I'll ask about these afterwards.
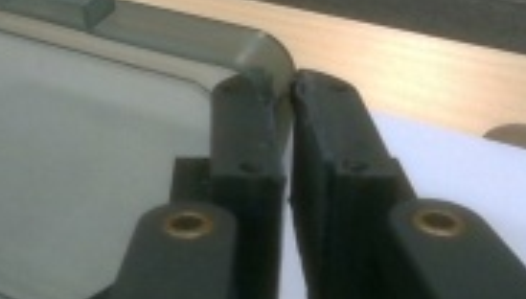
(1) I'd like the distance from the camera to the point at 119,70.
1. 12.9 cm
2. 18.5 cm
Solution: 1.
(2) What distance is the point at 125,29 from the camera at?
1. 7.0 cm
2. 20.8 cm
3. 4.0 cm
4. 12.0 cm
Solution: 4.
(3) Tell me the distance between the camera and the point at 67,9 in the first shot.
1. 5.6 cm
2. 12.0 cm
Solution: 2.
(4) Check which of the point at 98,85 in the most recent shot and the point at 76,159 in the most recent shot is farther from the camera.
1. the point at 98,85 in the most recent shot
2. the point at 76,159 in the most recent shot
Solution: 2.
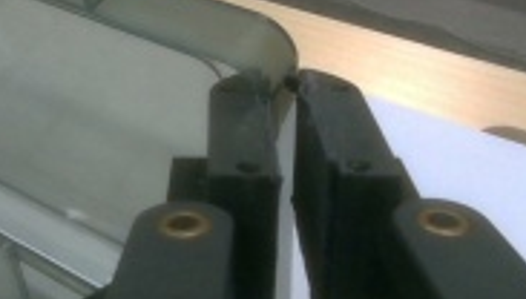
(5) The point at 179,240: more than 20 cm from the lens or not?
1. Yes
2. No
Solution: 2.
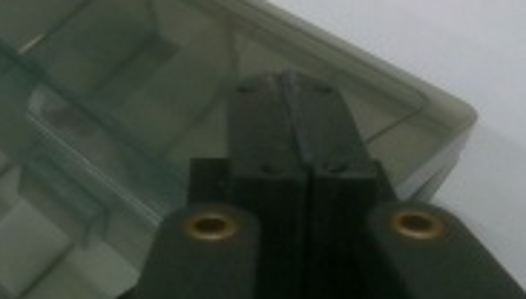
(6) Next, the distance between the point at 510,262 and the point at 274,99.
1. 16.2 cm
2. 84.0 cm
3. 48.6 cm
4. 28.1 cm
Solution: 1.
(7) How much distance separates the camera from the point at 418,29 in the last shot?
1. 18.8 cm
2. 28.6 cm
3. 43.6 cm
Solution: 2.
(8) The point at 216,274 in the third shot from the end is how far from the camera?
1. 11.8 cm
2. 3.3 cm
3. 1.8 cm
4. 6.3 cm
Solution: 4.
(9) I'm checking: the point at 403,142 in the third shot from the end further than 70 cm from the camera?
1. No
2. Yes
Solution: 1.
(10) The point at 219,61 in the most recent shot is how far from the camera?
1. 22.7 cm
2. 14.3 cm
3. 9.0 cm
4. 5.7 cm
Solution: 1.
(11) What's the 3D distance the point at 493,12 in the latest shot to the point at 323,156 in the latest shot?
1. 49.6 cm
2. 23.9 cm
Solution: 2.
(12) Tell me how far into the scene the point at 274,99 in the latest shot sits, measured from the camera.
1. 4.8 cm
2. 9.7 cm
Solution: 2.
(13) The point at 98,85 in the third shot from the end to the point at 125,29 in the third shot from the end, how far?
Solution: 2.0 cm.
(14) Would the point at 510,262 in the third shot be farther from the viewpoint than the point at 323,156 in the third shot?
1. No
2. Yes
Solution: 2.
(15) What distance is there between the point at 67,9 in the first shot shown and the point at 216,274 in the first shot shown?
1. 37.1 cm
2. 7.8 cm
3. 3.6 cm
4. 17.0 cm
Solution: 2.
